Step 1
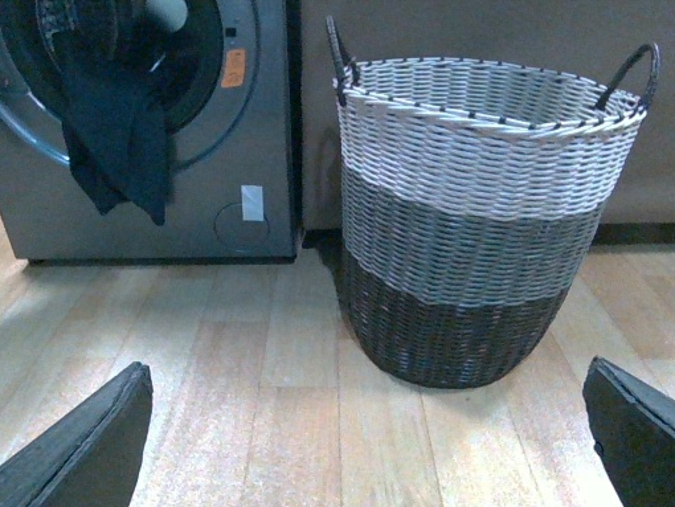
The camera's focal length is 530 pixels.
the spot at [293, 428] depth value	75 cm
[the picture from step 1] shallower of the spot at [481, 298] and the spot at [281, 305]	The spot at [481, 298]
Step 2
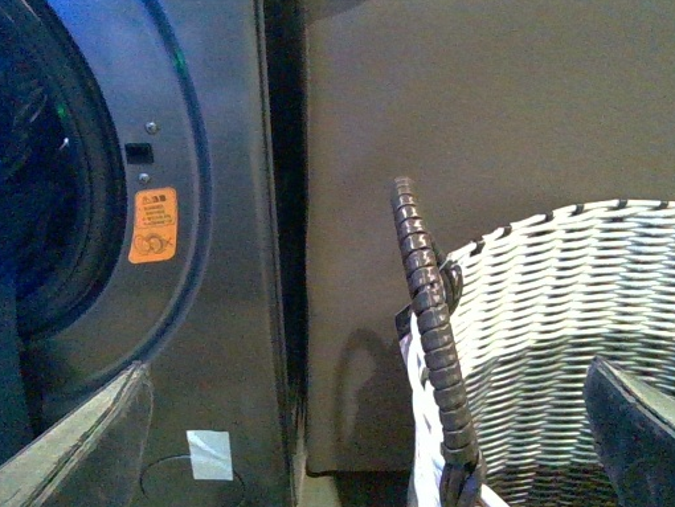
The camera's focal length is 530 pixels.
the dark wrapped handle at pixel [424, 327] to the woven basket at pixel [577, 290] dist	27 cm
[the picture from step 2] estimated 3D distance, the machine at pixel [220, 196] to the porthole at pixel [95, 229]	11 cm
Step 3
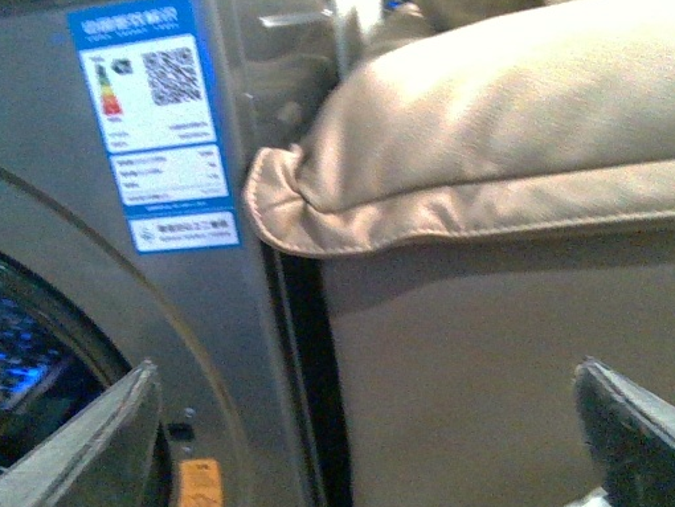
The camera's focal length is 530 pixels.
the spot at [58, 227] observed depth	30 cm
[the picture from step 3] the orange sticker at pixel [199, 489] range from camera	40 cm
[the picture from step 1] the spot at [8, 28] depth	80 cm
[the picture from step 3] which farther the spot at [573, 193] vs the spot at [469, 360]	The spot at [469, 360]
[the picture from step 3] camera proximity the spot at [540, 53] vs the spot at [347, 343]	The spot at [540, 53]
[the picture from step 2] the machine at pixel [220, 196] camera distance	38 cm
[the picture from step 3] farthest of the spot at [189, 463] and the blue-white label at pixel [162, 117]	The spot at [189, 463]
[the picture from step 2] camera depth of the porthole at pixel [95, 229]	40 cm
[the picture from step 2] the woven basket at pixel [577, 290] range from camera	42 cm
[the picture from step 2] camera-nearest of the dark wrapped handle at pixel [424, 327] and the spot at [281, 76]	The dark wrapped handle at pixel [424, 327]
